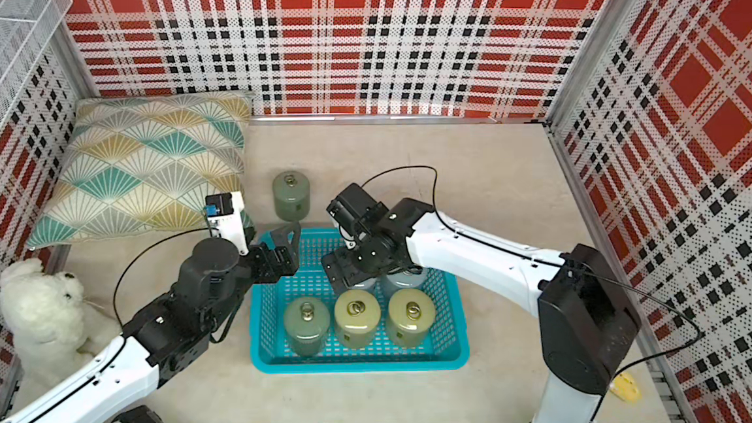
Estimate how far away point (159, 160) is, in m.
0.939
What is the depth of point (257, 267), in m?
0.681
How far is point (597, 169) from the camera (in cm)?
111.9
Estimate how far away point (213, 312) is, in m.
0.601
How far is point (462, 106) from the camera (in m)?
1.269
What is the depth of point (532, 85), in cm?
120.8
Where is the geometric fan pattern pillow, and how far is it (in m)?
(136, 167), 0.934 m
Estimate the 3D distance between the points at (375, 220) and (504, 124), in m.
0.706
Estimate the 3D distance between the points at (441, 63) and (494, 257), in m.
0.741
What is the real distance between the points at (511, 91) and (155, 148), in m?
0.884
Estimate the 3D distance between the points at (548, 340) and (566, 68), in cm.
87.5
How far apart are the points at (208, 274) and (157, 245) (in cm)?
15.9
